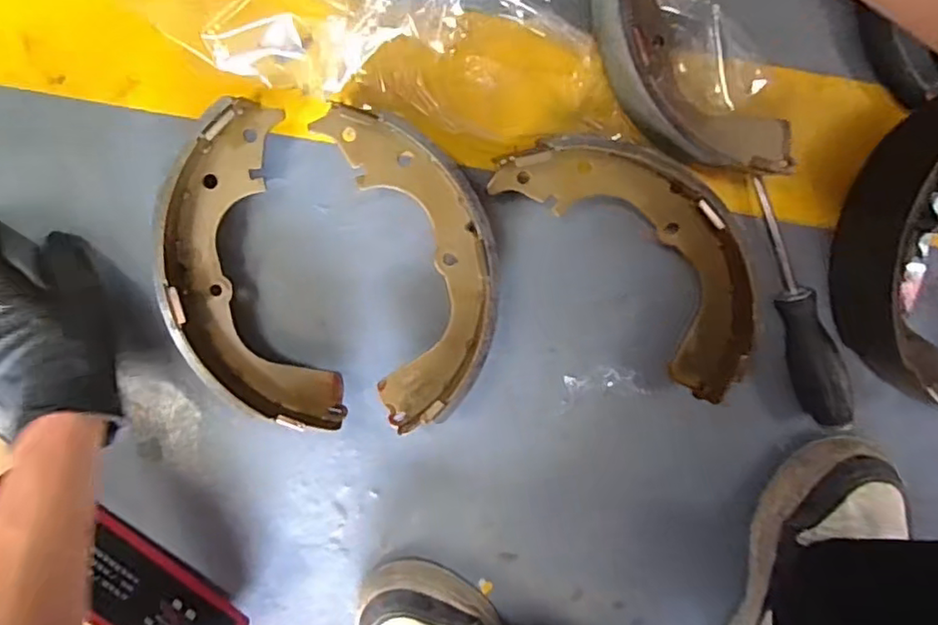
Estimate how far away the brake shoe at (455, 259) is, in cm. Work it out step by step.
Edges: (347, 105), (429, 424)
Real size across the line of sight ≈ 23.4 cm
Size in pixels = sqrt((429 - 347)^2 + (424 - 105)^2) = 329 px
Focal length ≈ 610 px
Depth = focal length * real size / size in pixels = 610 * 23.4 / 329 = 43.4 cm
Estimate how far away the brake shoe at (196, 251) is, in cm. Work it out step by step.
Edges: (227, 98), (303, 429)
Real size across the line of sight ≈ 24.3 cm
Size in pixels = sqrt((303 - 227)^2 + (429 - 98)^2) = 340 px
Depth = focal length * real size / size in pixels = 610 * 24.3 / 340 = 43.6 cm
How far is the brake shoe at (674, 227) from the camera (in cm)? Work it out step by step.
Edges: (517, 156), (739, 381)
Real size across the line of sight ≈ 22.3 cm
Size in pixels = sqrt((739 - 517)^2 + (381 - 156)^2) = 316 px
Depth = focal length * real size / size in pixels = 610 * 22.3 / 316 = 43.0 cm
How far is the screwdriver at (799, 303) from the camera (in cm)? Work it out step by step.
Edges: (751, 177), (835, 430)
Real size across the line of sight ≈ 20.0 cm
Size in pixels = sqrt((835 - 751)^2 + (430 - 177)^2) = 267 px
Depth = focal length * real size / size in pixels = 610 * 20.0 / 267 = 45.7 cm
